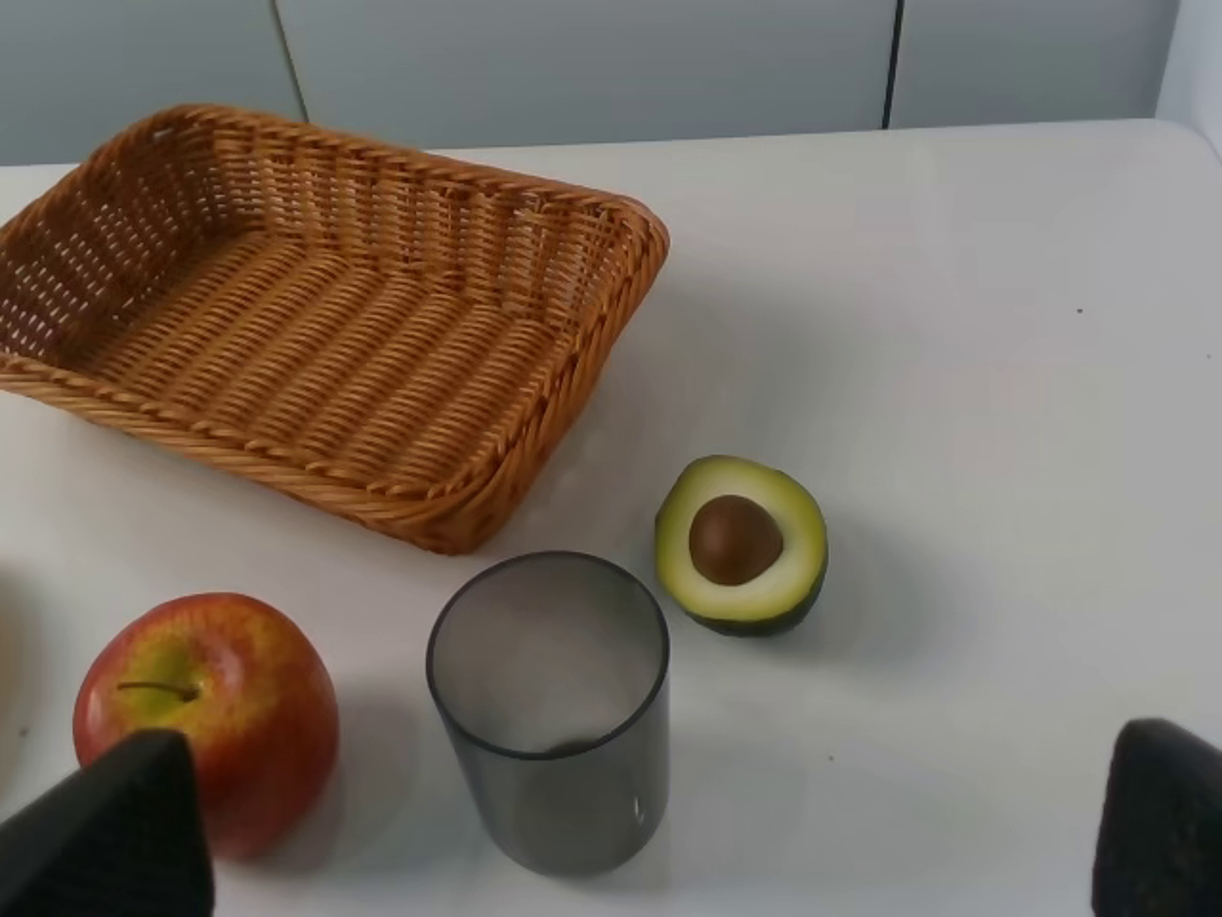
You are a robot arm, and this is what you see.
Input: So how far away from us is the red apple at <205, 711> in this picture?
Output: About 35.6 centimetres
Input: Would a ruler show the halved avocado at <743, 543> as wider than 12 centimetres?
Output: No
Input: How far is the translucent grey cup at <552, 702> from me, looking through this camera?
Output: About 40.2 centimetres
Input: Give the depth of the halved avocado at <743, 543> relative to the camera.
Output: About 41.5 centimetres
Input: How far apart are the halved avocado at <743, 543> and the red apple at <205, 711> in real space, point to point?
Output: About 18.9 centimetres
